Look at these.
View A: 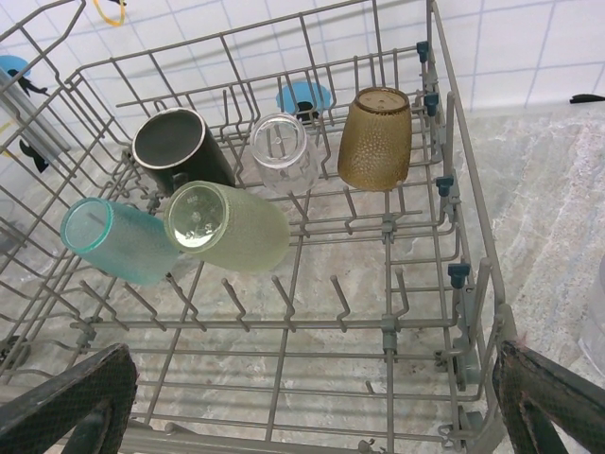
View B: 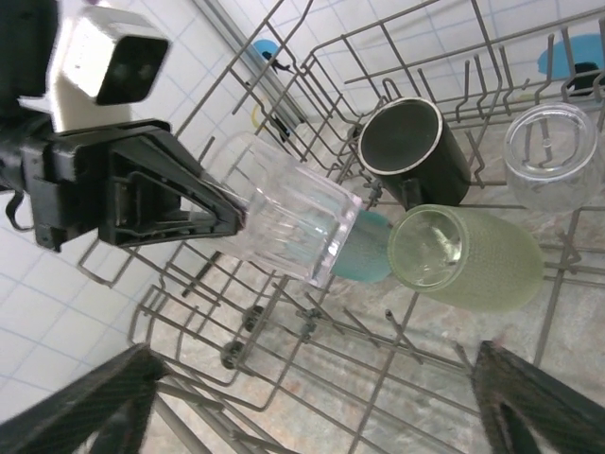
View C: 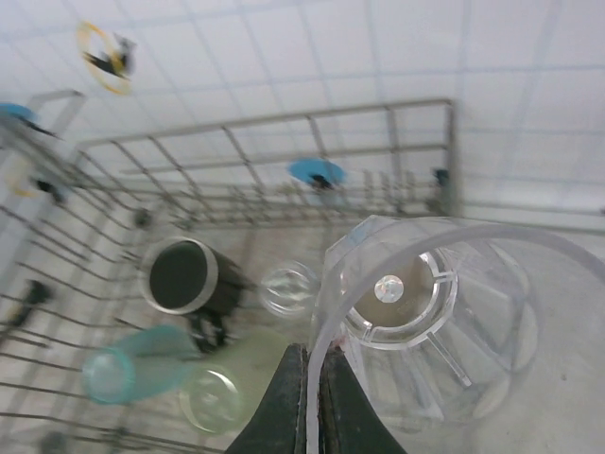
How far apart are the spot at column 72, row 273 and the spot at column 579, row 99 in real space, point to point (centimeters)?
73.7 centimeters
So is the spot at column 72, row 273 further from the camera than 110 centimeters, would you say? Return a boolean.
False
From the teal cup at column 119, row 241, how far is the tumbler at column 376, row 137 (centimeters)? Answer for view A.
25.4 centimeters
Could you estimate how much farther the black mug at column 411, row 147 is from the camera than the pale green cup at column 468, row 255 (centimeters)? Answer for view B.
9.1 centimeters
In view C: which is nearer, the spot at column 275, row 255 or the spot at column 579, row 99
The spot at column 579, row 99
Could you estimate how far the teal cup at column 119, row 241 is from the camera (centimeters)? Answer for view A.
34.2 centimeters
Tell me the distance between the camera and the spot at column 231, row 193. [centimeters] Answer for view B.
21.5 centimeters
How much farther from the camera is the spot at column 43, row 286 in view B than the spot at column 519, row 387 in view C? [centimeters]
48.0 centimeters
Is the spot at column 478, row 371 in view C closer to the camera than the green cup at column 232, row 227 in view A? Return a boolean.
True
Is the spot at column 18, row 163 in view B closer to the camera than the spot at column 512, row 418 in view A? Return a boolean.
False
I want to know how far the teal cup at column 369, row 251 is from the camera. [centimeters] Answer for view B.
36.2 centimeters
